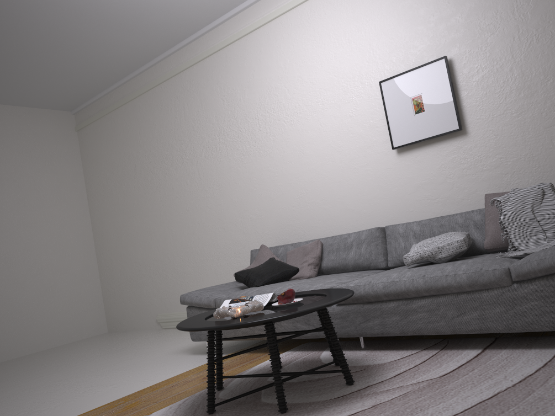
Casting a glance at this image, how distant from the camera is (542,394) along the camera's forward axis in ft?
5.93

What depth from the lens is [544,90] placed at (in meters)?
3.27

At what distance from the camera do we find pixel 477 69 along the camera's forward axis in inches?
139

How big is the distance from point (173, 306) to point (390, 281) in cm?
378

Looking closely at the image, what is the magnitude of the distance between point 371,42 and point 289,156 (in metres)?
1.29

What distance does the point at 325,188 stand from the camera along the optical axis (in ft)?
14.7

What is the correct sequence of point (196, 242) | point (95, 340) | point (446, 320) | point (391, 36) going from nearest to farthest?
point (446, 320) < point (391, 36) < point (196, 242) < point (95, 340)

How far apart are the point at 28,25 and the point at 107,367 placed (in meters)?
3.23

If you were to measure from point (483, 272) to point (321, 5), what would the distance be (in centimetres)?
295

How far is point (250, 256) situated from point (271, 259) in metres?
0.54

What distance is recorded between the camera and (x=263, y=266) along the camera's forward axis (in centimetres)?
407

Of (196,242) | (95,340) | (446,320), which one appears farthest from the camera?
(95,340)

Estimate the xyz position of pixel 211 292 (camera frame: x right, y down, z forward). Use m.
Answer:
(-0.54, 0.69, 4.02)

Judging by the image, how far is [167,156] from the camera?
5921 millimetres

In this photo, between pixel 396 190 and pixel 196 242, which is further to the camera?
pixel 196 242

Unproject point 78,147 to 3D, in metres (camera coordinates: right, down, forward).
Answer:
(-2.87, -0.87, 7.18)

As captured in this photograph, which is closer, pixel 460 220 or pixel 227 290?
pixel 460 220

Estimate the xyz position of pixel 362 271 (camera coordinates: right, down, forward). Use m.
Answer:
(0.66, 0.49, 3.74)

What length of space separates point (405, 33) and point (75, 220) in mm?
5160

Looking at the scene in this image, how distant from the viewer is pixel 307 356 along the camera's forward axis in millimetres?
3155

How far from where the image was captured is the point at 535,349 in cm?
237

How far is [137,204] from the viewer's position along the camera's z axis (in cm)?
636
